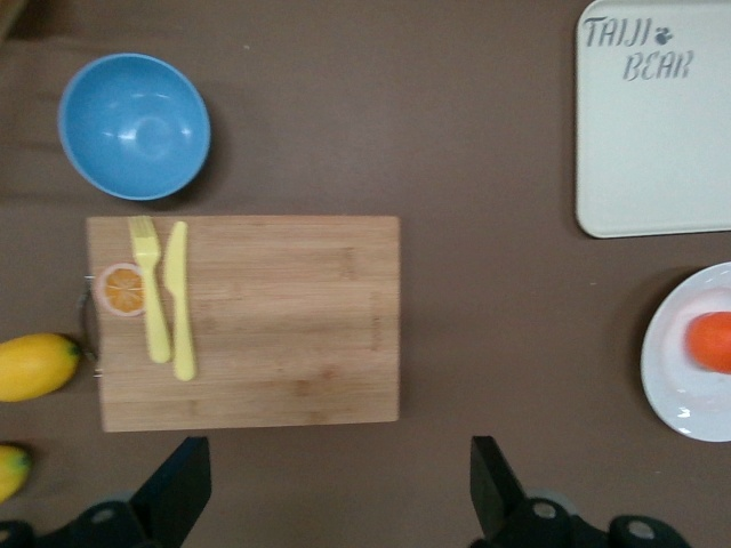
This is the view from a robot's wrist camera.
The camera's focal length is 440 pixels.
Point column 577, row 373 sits 54.5 centimetres from the camera.
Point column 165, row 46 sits 45.8 centimetres from the camera.
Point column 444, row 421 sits 53.6 centimetres from the camera.
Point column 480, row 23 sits 48.4 centimetres from the camera.
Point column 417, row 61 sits 48.3 centimetres from the camera.
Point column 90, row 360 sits 49.0 centimetres from the camera.
